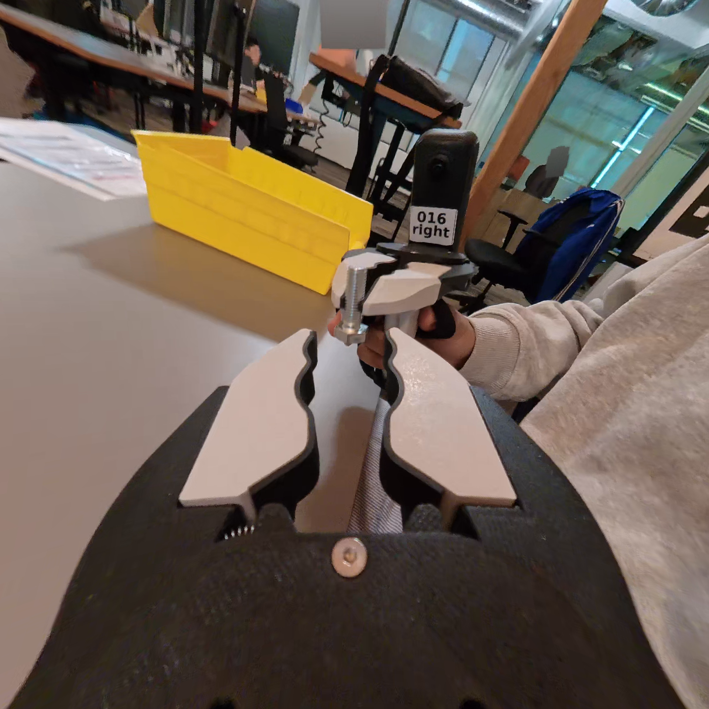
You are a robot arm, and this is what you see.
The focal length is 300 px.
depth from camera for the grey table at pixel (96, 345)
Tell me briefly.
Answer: Roughly 0.239 metres from the viewpoint.
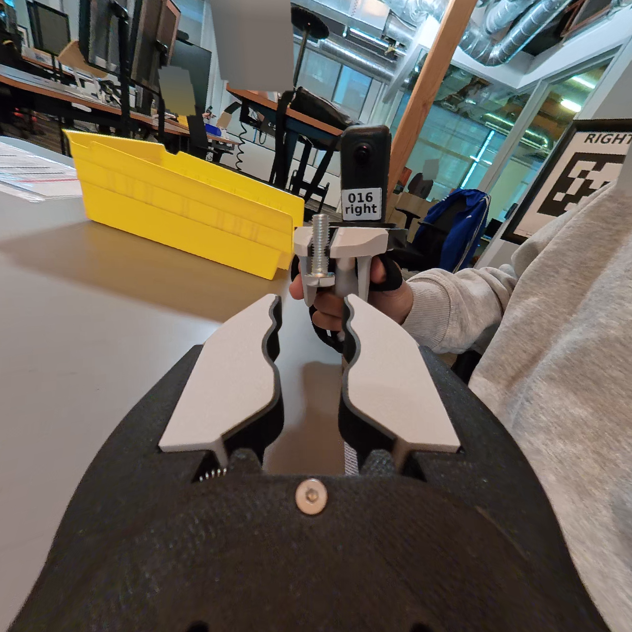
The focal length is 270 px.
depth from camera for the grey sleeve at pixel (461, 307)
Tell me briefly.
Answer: Roughly 0.323 metres from the viewpoint.
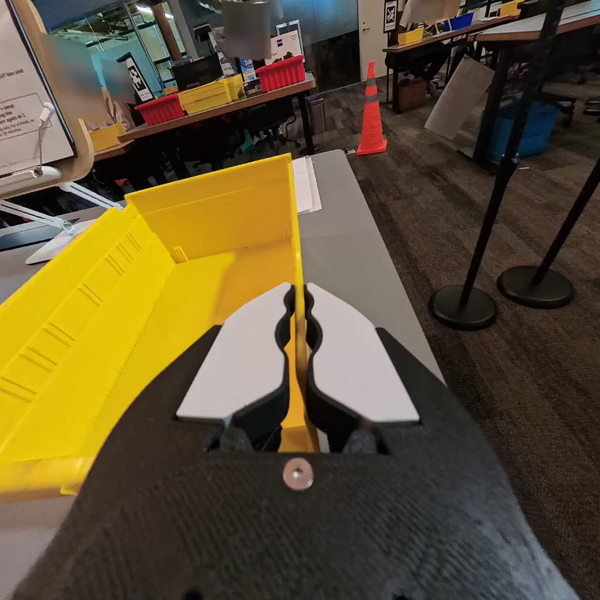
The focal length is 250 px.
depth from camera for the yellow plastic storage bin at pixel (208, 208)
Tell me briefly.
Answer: Roughly 0.317 metres from the viewpoint.
